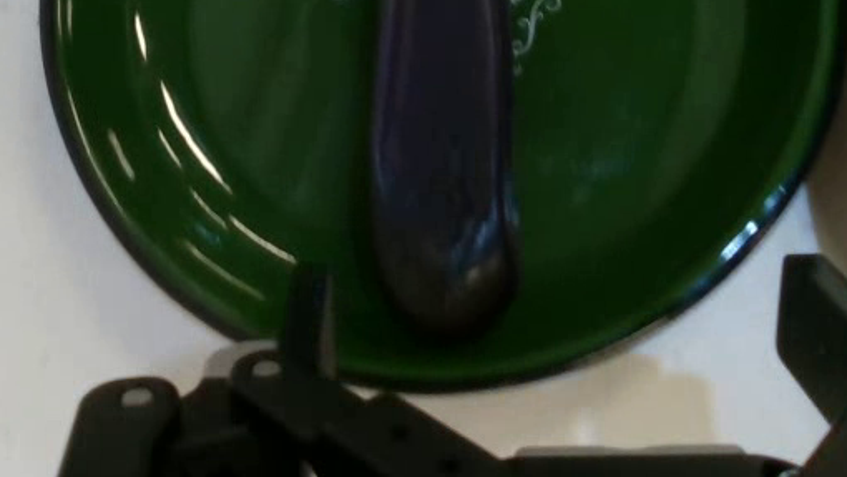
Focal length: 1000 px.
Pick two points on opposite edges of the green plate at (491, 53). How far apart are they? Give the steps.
Real size ~ 22.0 cm
Edge pixels: (44, 53), (839, 53)
Size in pixels = 839 - 44 = 795 px
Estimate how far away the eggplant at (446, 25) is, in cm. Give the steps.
Real size ~ 3.5 cm
Edge pixels: (378, 25), (508, 26)
Size in pixels = sqrt((508 - 378)**2 + (26 - 25)**2) = 130 px
Distance = focal length * real size / size in pixels = 1000 * 3.5 / 130 = 26.9 cm
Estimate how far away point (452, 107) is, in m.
0.264
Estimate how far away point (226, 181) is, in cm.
30.3
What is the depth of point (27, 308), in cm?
30.8
